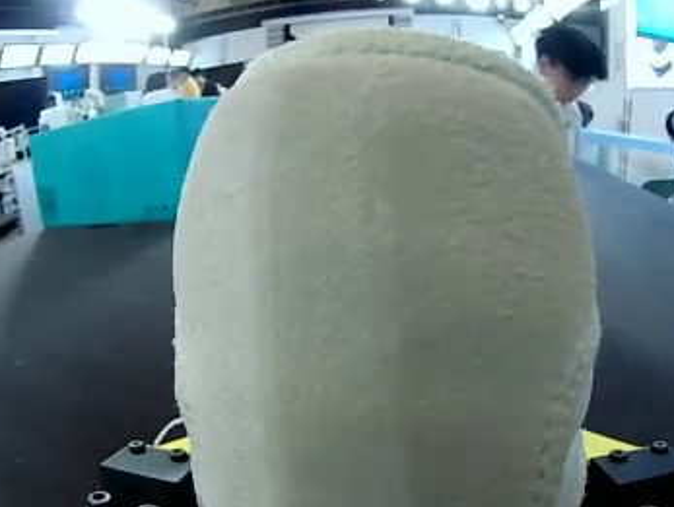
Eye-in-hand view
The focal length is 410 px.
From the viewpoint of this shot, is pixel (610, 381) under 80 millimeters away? No.
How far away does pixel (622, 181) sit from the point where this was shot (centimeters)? 61.7 centimeters.
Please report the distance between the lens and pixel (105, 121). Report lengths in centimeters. 42.1 centimeters.
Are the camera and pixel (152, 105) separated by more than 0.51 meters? No.
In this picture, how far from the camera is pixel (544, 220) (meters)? 0.046 meters.
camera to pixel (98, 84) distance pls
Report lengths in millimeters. 5232 millimeters.
